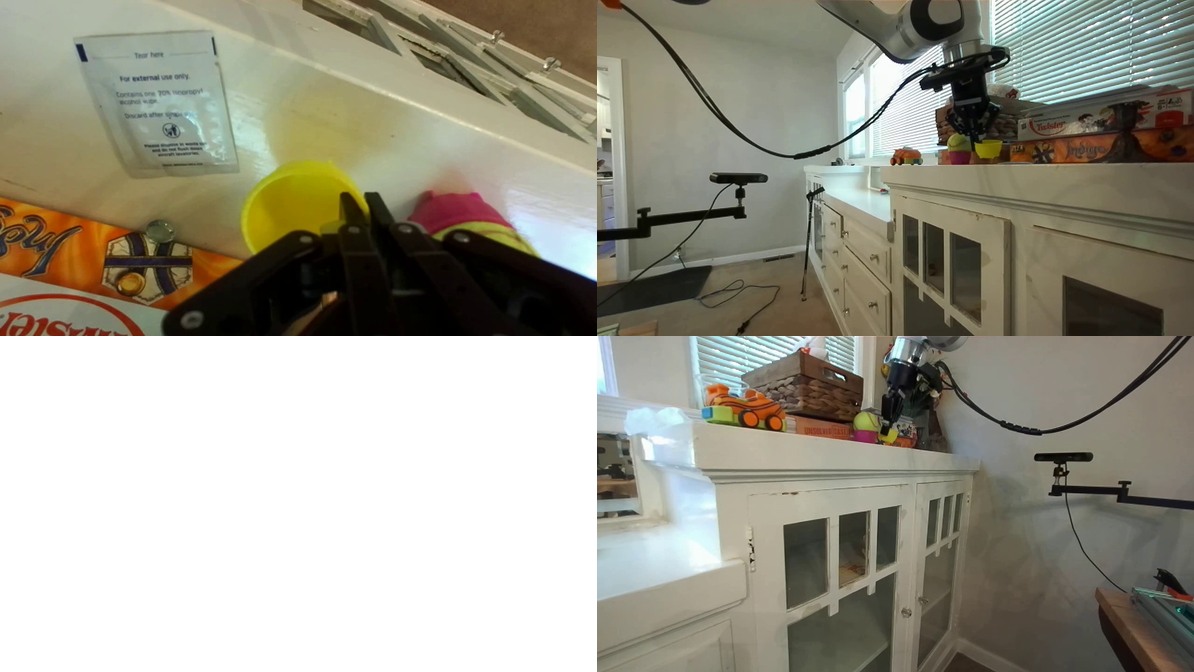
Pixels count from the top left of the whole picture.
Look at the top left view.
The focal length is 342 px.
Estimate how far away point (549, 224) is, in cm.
22.2
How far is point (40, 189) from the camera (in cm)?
20.4
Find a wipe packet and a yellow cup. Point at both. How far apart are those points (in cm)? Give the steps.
Wipe packet: at (158, 102), depth ≈ 16.8 cm
Yellow cup: at (289, 201), depth ≈ 18.7 cm
Difference in the image plane ≈ 8.1 cm
Depth difference = 18.7 - 16.8 = 1.9 cm
Straight-line distance = sqrt(difference in the image plane^2 + depth difference^2) = sqrt(8.1^2 + 1.9^2) = 8.3 cm
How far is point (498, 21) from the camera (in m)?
1.13
